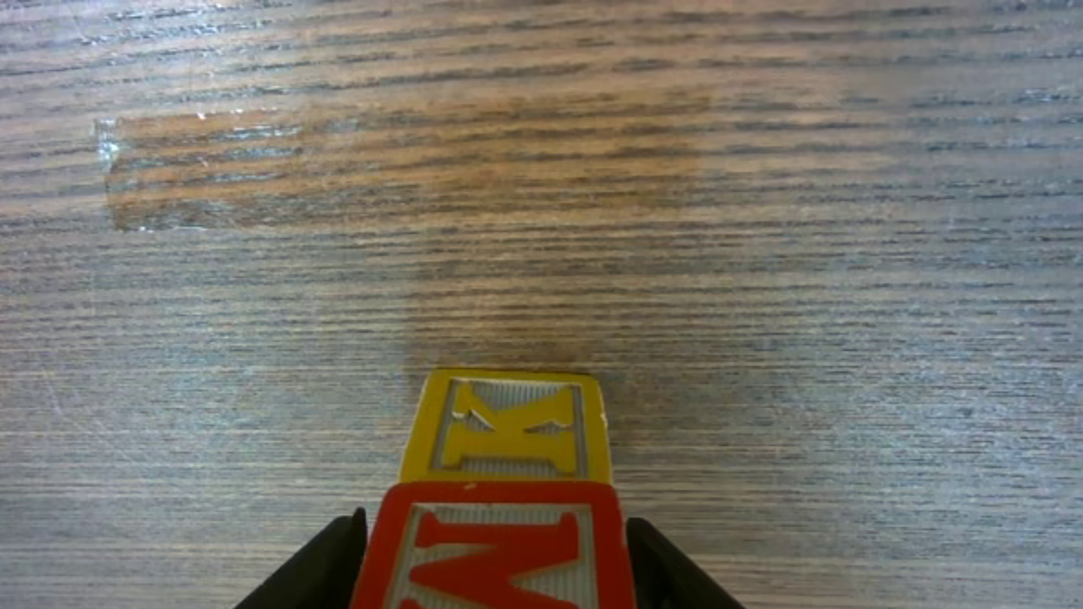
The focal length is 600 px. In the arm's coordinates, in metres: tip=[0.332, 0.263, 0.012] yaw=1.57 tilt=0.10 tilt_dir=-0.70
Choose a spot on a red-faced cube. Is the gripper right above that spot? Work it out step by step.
Red-faced cube: pixel (494, 576)
Where the gripper would land: (499, 451)
Gap right in the picture: about 0.002 m
Gap up in the picture: about 0.021 m (measured in the arm's xy plane; from this camera angle, the point appears below the landing spot)
Picture right, in the arm's axes = (cos(yaw), sin(yaw)) = (cos(1.57), sin(1.57)) = (0.001, 1.000)
Picture up, in the arm's axes = (-sin(yaw), cos(yaw)) = (-1.000, 0.001)
Move = gap right * picture right + gap up * picture up = 0.002 * (0.001, 1.000) + 0.021 * (-1.000, 0.001) = (-0.021, 0.002) m
Goal = tip + move = (0.332, 0.263) + (-0.021, 0.002) = (0.311, 0.265) m
Length of the move = sqrt((-0.021)^2 + 0.002^2) = 0.021 m
Lined up (within 0.02 m)? 0.021 >= 0.02, so no
